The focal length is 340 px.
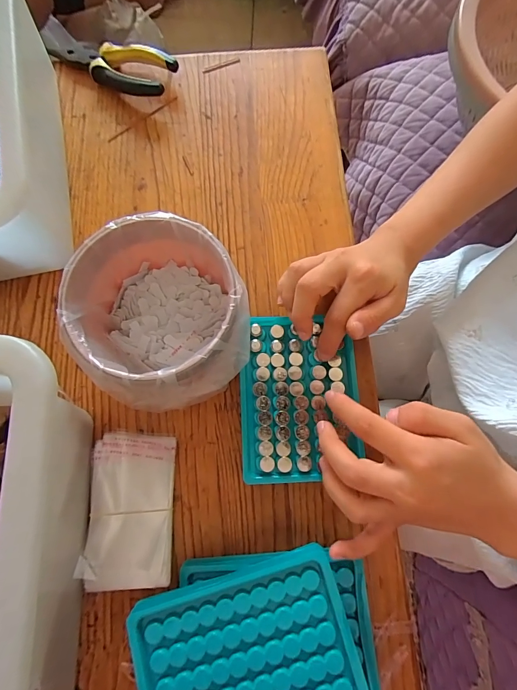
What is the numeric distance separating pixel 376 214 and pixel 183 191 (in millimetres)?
312

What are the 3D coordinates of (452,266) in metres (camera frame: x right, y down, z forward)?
(0.198, -0.080, 0.351)

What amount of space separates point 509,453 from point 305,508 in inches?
6.27

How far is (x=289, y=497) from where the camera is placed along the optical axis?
0.28 metres

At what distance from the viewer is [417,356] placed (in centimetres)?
34.8

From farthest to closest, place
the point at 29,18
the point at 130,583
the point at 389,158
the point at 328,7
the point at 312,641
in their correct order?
the point at 328,7, the point at 389,158, the point at 29,18, the point at 130,583, the point at 312,641

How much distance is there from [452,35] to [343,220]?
250 millimetres

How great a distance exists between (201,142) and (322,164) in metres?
0.12

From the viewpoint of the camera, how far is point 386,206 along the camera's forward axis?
496 mm

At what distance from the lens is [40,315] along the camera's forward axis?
0.997 ft

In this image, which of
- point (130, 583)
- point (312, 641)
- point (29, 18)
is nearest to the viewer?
point (312, 641)

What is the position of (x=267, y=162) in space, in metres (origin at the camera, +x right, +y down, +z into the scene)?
(0.009, -0.183, 0.344)

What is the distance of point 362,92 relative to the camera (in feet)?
1.87

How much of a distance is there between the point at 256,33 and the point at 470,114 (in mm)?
1115

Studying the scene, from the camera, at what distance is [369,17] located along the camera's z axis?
1.784 feet

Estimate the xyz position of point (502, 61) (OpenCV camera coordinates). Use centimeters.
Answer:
(32.0, -37.2, 45.1)

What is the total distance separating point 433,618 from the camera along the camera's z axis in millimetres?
445

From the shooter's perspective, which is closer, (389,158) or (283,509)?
(283,509)

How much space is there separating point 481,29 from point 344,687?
68.0 centimetres

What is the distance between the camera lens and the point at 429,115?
1.578ft

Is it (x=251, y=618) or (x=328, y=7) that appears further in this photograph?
(x=328, y=7)

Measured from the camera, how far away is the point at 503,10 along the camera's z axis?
41.6cm

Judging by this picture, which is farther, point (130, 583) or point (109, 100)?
point (109, 100)
